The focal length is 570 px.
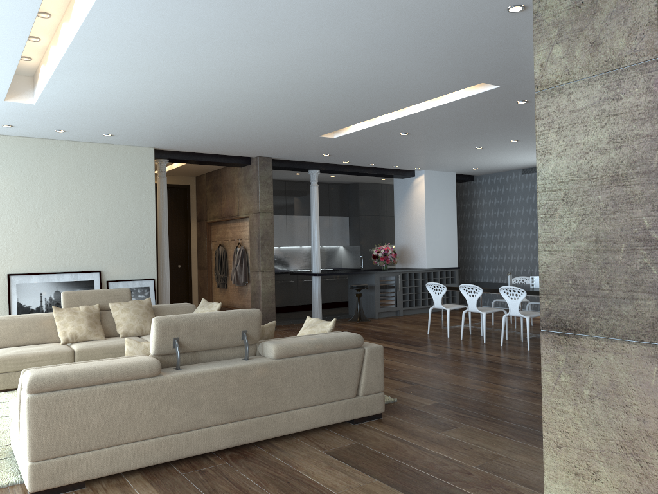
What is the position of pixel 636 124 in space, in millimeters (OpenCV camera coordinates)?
(1111, -442, 2059)

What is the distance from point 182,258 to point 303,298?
2810 mm

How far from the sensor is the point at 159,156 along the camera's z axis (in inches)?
358

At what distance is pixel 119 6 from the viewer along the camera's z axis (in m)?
3.76

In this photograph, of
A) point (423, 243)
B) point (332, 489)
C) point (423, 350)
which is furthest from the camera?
point (423, 243)

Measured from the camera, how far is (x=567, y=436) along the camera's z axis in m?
2.31

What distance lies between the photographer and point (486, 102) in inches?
255

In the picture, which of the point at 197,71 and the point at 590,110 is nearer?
the point at 590,110

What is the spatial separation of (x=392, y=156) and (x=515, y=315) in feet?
12.4

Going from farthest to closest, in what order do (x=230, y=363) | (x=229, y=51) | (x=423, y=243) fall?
1. (x=423, y=243)
2. (x=229, y=51)
3. (x=230, y=363)

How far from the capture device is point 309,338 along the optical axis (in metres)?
4.31

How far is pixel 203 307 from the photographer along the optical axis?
710 centimetres

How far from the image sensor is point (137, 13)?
3.87 metres

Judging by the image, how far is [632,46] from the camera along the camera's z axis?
207 cm

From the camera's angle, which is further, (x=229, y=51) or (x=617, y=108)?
(x=229, y=51)

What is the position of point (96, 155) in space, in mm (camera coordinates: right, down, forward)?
(-3383, -1321, 8277)

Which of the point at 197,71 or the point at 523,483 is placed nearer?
the point at 523,483

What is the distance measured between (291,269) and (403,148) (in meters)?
5.21

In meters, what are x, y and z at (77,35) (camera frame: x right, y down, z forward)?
(-1.87, -1.57, 4.24)

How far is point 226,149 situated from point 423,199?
466 centimetres

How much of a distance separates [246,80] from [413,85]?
1.67 meters

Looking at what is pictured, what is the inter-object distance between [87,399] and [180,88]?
3390 mm

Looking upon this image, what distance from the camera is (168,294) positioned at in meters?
9.26
